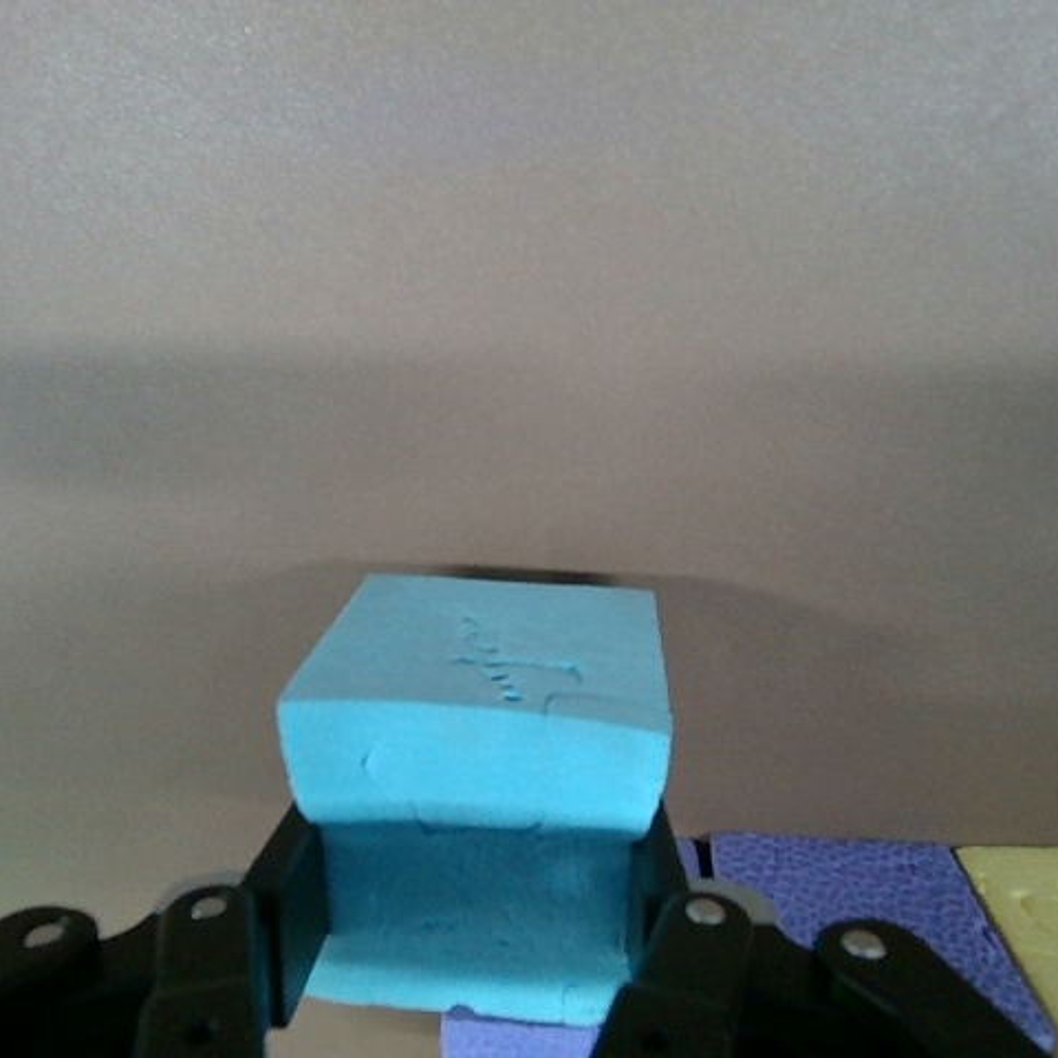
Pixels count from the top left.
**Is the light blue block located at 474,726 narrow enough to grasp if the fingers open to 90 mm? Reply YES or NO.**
YES.

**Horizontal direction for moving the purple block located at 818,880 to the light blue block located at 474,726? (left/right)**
left

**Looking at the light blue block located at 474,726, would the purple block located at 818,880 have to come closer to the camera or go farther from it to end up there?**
closer

